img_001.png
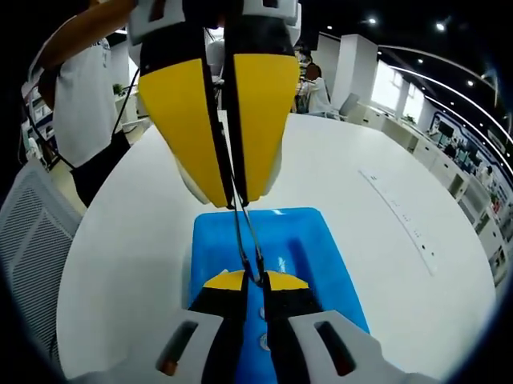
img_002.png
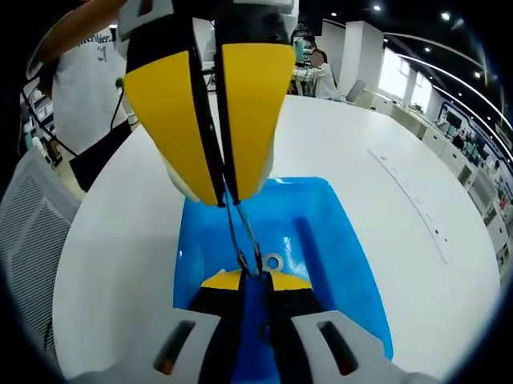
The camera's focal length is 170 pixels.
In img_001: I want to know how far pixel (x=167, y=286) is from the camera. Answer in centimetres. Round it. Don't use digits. fourteen centimetres
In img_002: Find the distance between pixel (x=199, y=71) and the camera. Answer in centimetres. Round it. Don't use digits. four centimetres
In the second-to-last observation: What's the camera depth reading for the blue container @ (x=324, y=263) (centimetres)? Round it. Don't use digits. fourteen centimetres
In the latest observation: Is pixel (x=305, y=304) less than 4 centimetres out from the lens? no
